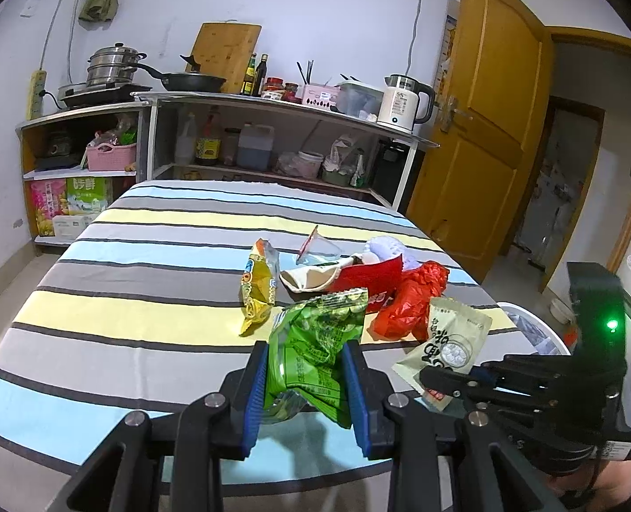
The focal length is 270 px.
- What is the distance between pixel (293, 145) and pixel (344, 150), measured point to point in millimetres?
- roughly 289 mm
- Work out how far the striped bench at (132, 284) is from the camera's viewpoint. [millimetres]
- roughly 209 mm
- I'd like the distance from the camera to the crumpled green wrapper at (315, 340). [millimetres]
- roughly 113 mm
- Judge whether pixel (353, 373) lies more than 200 mm away from the camera. Return a boolean.
- false
